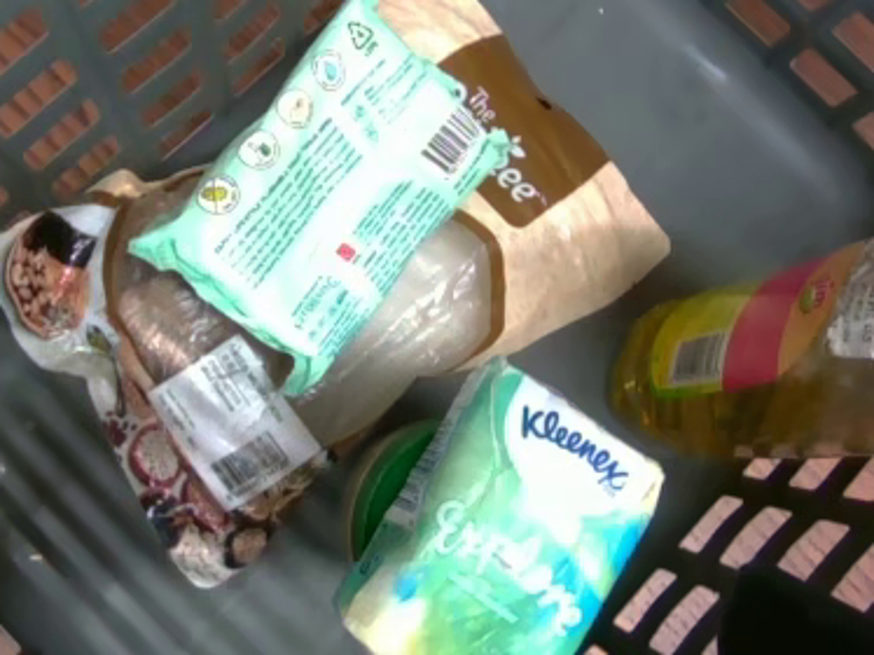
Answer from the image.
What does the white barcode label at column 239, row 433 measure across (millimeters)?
37 mm
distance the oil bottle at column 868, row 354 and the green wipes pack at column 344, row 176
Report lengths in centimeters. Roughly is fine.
15 cm
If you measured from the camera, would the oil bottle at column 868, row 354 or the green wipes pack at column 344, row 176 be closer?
the oil bottle
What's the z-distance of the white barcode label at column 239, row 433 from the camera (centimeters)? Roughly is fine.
25 cm
